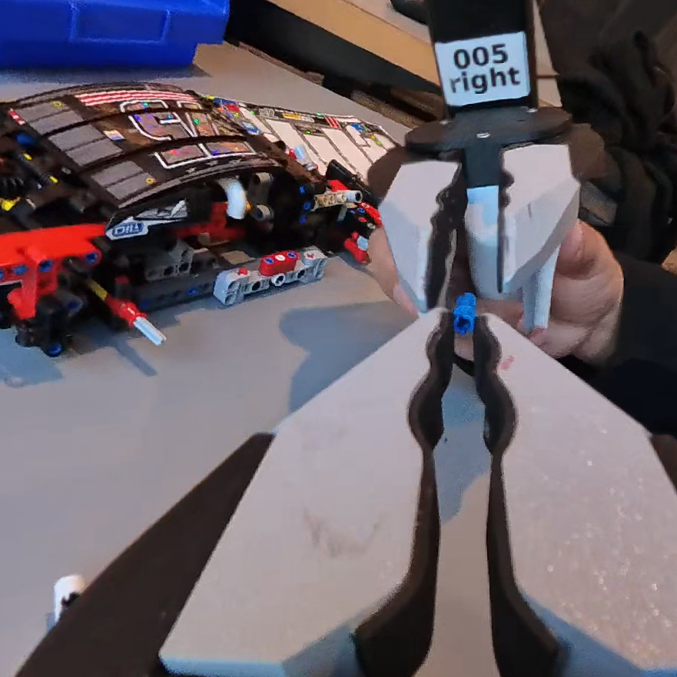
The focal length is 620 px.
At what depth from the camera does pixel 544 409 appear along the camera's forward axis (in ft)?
0.311

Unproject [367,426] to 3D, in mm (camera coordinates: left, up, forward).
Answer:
(-6, -14, 97)

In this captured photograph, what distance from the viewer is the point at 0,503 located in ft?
0.716

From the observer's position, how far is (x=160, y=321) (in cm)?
30.8

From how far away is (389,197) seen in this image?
0.225m

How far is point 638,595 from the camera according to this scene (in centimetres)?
6.4

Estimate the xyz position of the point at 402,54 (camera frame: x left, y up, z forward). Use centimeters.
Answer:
(-6.9, 27.1, 61.5)

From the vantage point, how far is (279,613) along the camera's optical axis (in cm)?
7.0

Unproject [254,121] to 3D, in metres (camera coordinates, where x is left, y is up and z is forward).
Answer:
(0.057, 0.166, 0.518)

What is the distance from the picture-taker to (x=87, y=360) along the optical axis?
0.276 meters

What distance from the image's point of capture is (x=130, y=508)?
8.95 inches

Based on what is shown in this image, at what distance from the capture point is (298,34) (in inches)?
25.75
